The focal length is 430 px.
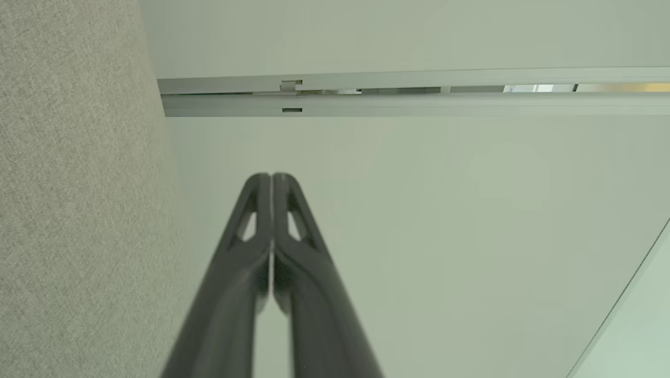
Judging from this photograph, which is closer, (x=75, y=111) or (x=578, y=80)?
(x=75, y=111)

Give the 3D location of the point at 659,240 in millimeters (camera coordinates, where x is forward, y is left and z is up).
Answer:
(921, -625, -99)

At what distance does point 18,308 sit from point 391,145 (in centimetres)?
65.1

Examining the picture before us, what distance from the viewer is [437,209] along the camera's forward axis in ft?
2.786

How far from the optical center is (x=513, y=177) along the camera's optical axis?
2.671 feet

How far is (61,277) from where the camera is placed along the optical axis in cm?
21.1

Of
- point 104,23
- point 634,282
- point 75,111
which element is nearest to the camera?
point 75,111

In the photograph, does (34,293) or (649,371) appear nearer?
(34,293)

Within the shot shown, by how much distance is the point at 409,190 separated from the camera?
82.1 cm

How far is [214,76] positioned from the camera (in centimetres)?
67.0

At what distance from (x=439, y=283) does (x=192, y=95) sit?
0.650 m

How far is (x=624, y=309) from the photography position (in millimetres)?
1031

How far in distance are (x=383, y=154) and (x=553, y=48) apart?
0.304m

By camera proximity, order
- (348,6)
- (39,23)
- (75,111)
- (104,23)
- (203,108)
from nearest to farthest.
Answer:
1. (39,23)
2. (75,111)
3. (104,23)
4. (348,6)
5. (203,108)

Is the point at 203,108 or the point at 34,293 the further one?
the point at 203,108

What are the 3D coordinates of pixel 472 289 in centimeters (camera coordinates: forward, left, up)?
(97.8, -29.1, -21.4)

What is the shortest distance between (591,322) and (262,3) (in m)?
0.994

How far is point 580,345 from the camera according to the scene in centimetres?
109.9

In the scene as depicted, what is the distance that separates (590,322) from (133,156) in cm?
108.9

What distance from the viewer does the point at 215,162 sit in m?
0.767

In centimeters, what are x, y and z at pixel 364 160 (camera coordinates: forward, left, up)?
(78.2, -5.3, 5.3)

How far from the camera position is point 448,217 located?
86.2 centimetres

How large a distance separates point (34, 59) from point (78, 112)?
45mm
